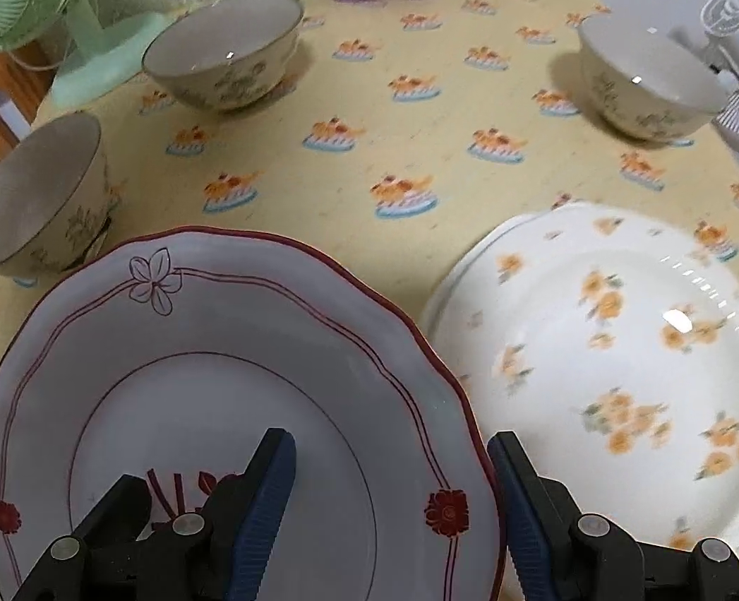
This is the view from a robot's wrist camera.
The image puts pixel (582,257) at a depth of 194mm.
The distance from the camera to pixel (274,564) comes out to 115mm.
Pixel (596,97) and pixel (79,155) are 365mm apart.
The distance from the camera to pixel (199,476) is 123mm.
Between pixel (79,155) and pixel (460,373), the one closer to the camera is pixel (460,373).
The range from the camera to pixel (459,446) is 97mm.
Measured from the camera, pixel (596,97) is 260mm away.
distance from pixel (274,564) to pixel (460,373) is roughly 101mm
